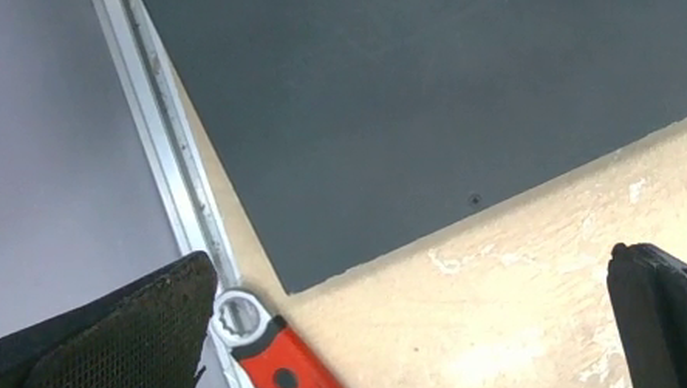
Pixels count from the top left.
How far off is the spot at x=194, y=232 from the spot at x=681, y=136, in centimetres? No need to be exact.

27 centimetres

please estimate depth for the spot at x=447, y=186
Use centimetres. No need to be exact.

30 centimetres

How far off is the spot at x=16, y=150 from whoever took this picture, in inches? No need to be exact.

13 inches

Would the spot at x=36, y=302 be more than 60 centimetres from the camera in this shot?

No

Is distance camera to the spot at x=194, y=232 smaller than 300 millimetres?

No

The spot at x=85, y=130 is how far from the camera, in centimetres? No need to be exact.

37 centimetres

